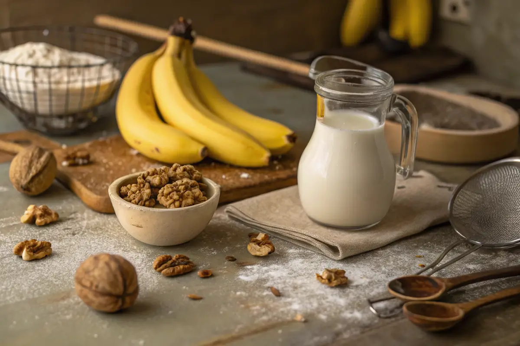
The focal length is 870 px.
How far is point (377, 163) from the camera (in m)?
0.772
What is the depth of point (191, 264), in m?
0.739
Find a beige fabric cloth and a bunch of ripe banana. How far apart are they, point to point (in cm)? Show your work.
Beige fabric cloth: at (343, 242), depth ≈ 76.2 cm
Bunch of ripe banana: at (190, 112), depth ≈ 91.8 cm
Difference across the image ≈ 19.3 cm
Depth difference = 91.8 − 76.2 = 15.6 cm
Total distance = √(difference across the image² + depth difference²) = √(19.3² + 15.6²) = 24.8 cm
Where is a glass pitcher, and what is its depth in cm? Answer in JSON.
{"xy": [354, 145], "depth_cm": 76.5}
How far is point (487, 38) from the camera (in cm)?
130.1
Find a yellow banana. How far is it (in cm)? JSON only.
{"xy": [198, 115], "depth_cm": 91.5}
